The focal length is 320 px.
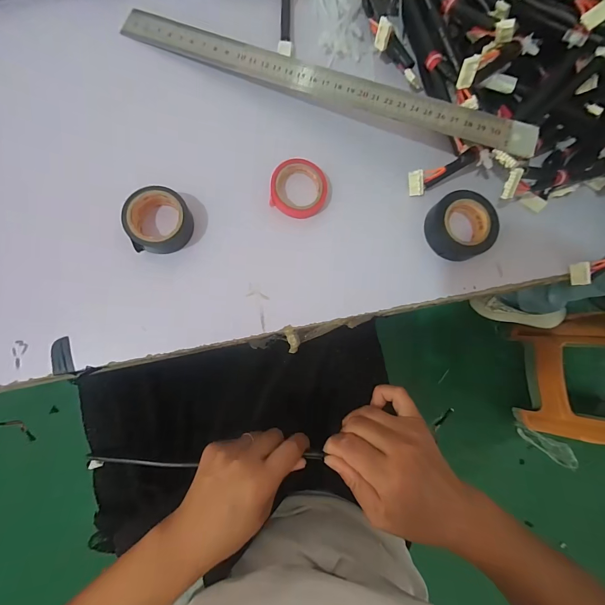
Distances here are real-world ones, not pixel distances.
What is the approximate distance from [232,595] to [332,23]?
0.46 m

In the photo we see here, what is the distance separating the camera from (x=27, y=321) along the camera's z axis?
280 millimetres

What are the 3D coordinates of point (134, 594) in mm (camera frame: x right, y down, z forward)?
(-129, 223, 243)

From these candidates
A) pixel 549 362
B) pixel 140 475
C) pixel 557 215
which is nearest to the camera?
pixel 557 215

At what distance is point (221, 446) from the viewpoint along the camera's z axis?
0.28m

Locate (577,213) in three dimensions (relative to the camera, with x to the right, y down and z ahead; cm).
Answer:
(23.9, -7.8, 27.6)

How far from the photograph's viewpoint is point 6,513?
1.28 metres

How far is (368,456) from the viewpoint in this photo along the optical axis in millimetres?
242

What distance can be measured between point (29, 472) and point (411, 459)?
5.716 ft

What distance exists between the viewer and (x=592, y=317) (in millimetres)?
837

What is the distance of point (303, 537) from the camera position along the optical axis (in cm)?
32.7

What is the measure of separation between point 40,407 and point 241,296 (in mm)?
1423

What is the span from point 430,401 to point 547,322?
1.349ft

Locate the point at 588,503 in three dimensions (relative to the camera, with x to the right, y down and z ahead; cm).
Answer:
(114.5, 80.7, 127.5)

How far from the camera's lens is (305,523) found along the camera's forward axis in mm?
344

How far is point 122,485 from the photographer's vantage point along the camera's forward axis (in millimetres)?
394

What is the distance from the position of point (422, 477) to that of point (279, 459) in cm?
11.3

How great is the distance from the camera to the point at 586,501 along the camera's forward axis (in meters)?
1.28

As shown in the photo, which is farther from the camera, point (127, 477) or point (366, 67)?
point (127, 477)

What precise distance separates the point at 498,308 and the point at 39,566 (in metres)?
2.12

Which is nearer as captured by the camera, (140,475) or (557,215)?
(557,215)

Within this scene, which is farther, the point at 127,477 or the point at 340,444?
the point at 127,477

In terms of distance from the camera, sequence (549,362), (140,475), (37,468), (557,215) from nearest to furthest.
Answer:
(557,215)
(140,475)
(549,362)
(37,468)
